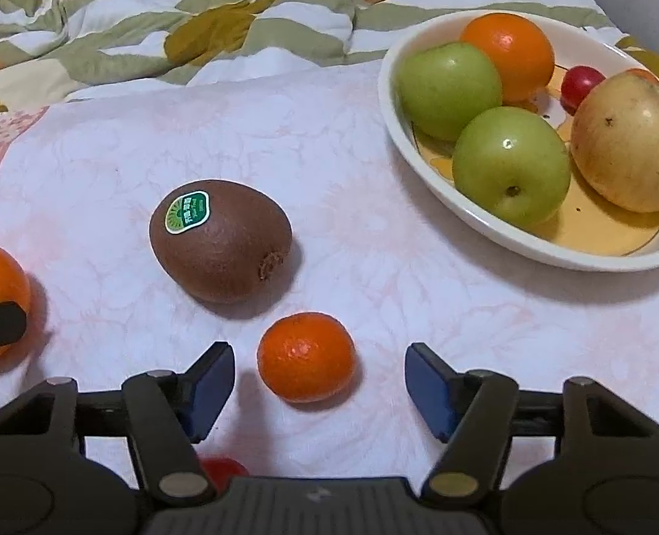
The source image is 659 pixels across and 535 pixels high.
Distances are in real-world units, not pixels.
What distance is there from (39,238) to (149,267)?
78mm

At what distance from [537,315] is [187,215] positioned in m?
0.15

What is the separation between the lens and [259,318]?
0.634 ft

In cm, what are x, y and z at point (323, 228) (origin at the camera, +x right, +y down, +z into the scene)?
(-0.3, -1.8, 21.5)

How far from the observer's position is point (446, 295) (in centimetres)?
19.5

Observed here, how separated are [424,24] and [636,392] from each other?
9.08 inches

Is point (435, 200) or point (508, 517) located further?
point (435, 200)

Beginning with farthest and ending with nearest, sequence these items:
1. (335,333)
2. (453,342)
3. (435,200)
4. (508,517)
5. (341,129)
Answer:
(341,129)
(435,200)
(453,342)
(335,333)
(508,517)

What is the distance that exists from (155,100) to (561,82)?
0.891 feet

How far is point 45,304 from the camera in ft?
0.65

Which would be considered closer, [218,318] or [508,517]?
[508,517]

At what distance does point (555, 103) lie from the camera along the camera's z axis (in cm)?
25.0

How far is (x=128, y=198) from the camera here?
230mm

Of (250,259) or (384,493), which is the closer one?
(384,493)

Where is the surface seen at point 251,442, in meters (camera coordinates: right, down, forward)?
(-0.029, 0.067, 0.167)

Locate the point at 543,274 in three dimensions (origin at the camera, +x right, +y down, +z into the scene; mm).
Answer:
(99, 4, 198)

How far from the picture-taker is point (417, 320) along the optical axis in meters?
0.19

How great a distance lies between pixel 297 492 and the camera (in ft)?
0.19

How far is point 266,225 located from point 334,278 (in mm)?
41

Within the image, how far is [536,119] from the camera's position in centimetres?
17.3

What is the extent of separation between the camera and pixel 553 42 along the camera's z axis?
0.851 ft

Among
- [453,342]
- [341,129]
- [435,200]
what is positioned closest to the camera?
[453,342]

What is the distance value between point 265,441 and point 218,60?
0.52 metres
